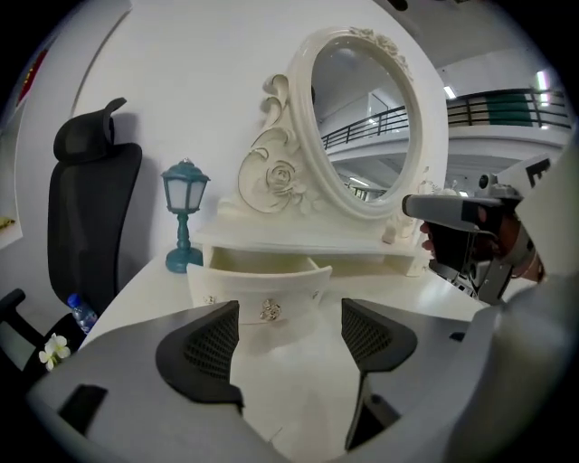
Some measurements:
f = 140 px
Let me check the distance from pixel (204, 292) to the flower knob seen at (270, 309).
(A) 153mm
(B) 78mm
B
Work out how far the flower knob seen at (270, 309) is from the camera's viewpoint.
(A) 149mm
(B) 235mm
A
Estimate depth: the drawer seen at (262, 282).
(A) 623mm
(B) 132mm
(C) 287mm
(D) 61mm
B
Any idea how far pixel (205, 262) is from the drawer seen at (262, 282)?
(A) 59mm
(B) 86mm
B
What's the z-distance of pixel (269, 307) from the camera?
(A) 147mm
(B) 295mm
A
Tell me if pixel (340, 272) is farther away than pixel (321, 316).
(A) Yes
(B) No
A
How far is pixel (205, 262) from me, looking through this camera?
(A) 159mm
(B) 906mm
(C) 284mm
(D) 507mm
A
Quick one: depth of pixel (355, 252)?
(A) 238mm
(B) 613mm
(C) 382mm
A
